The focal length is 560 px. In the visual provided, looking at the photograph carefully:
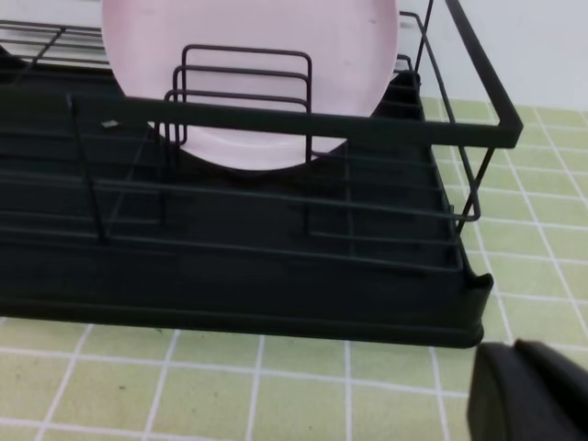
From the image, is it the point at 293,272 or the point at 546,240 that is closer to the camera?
the point at 293,272

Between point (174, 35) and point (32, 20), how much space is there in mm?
244

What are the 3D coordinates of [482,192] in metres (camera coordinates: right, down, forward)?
(0.157, -0.035, 0.445)

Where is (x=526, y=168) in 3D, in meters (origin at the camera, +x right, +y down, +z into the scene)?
(0.207, -0.058, 0.480)

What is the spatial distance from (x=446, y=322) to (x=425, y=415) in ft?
0.193

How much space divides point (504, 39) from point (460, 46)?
0.043 metres

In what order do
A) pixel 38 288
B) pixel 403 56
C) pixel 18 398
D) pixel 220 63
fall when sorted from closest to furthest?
1. pixel 18 398
2. pixel 38 288
3. pixel 220 63
4. pixel 403 56

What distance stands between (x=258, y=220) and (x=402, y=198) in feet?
0.368

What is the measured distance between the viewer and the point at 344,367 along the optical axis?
30.4 cm

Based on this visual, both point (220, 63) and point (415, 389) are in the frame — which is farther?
point (220, 63)

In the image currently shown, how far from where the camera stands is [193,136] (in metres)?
0.416

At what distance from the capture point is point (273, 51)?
1.297 feet

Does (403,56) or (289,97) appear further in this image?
(403,56)

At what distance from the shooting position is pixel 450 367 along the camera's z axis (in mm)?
310

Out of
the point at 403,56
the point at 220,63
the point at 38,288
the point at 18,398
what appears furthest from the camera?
the point at 403,56

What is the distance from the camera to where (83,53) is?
549 millimetres

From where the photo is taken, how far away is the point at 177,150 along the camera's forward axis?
424 mm

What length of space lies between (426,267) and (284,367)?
0.369ft

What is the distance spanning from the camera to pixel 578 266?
389 mm

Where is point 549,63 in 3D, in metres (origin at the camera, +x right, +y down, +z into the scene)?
(0.263, -0.171, 0.558)

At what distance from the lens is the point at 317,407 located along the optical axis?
28.4cm

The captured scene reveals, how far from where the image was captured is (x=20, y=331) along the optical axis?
30.2 centimetres

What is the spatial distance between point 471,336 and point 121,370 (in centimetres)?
19.3
